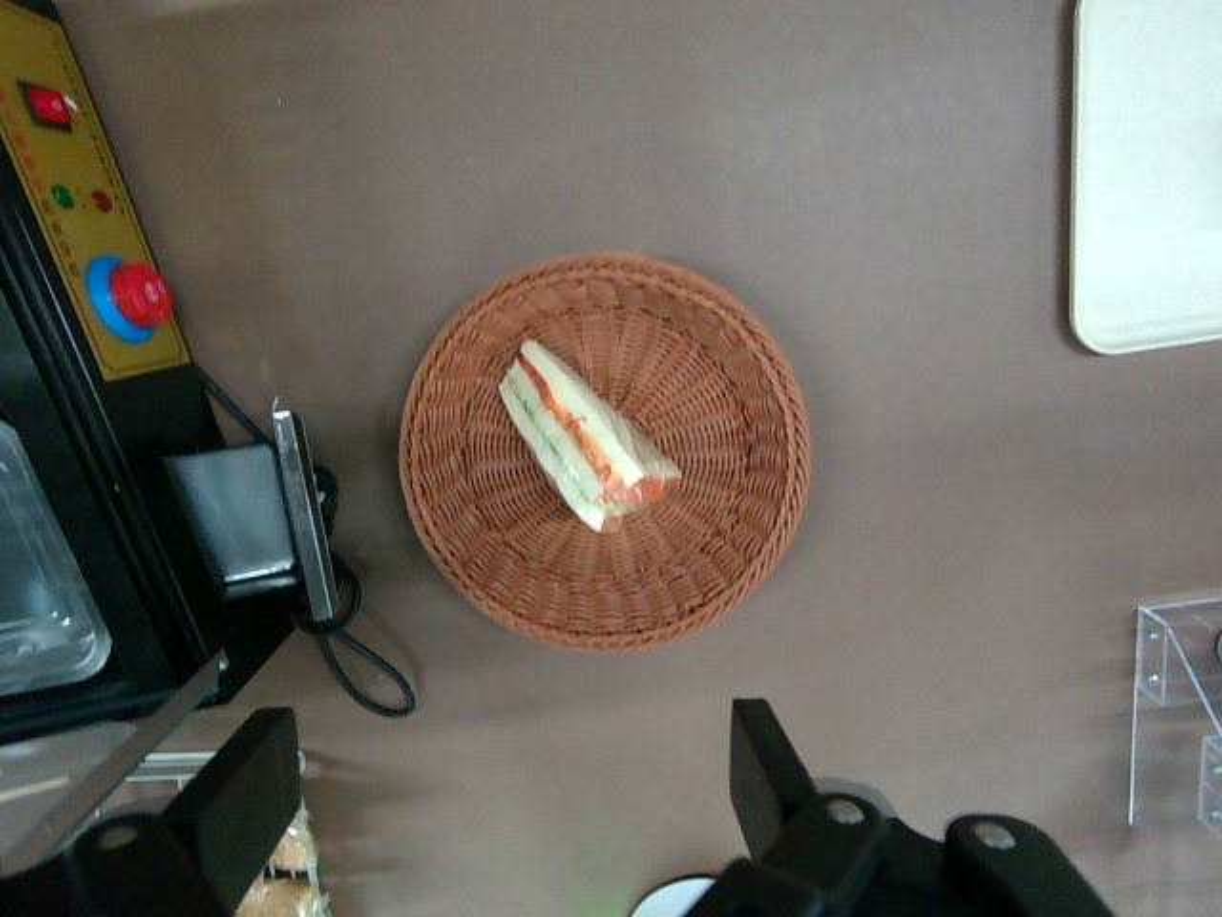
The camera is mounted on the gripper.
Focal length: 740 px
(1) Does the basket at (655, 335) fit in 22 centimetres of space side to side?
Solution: No.
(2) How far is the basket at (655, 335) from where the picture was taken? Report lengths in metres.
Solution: Close to 0.543 metres.
